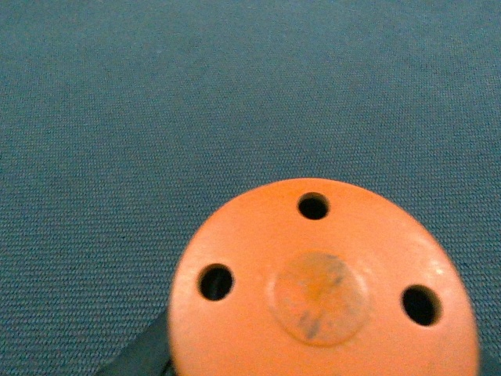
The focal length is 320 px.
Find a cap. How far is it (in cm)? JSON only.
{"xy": [325, 287], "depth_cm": 6.5}
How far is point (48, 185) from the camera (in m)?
0.169
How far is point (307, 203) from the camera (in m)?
0.077
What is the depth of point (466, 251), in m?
0.139
